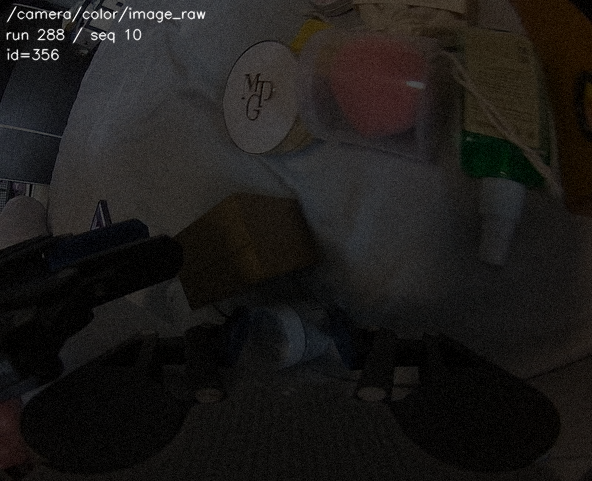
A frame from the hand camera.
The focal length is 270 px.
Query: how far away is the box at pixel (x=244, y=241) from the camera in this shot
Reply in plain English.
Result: The depth is 12.3 cm.
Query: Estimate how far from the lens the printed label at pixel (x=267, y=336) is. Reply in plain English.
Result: I'd say 12.7 cm.
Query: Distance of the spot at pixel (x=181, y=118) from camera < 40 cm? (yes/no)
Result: yes
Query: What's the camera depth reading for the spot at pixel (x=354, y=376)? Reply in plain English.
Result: Maybe 14.0 cm.
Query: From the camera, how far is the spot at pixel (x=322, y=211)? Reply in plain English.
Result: The depth is 15.9 cm.
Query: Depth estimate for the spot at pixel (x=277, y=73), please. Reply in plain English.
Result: About 13.2 cm from the camera.
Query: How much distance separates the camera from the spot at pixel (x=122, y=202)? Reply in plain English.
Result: The depth is 31.4 cm.
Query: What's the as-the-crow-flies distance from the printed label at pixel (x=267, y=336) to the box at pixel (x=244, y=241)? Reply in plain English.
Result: 4.6 cm or so.
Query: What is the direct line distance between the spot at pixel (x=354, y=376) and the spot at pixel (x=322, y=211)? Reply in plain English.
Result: Just about 9.5 cm.
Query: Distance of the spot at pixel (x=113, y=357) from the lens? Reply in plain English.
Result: Estimated at 6.7 cm.
